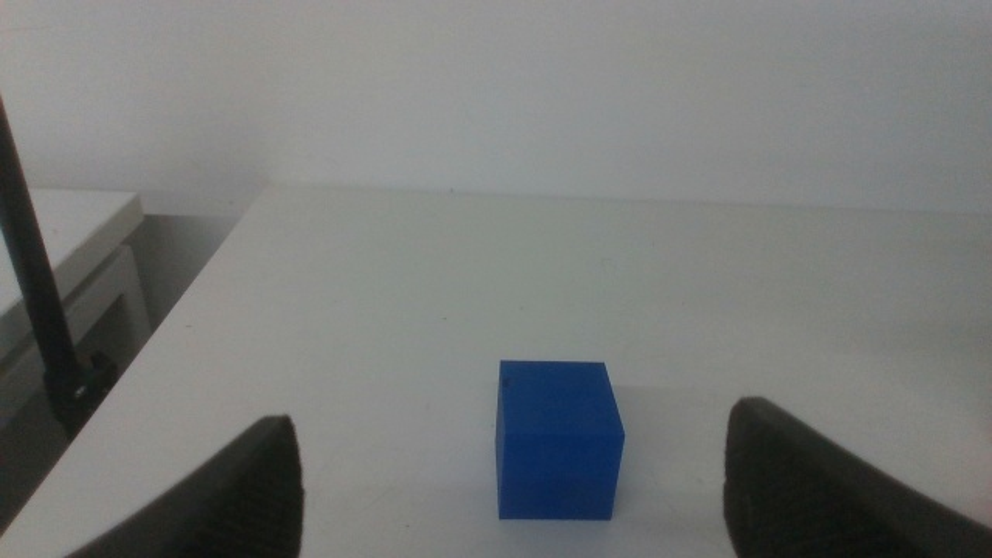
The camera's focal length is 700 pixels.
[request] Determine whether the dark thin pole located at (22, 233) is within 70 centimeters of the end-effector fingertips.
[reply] Yes.
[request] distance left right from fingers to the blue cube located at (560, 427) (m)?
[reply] Right by 0.022 meters.
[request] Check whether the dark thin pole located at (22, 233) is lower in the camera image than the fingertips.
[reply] No.
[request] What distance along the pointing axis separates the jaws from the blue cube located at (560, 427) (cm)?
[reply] 14.6 centimeters.
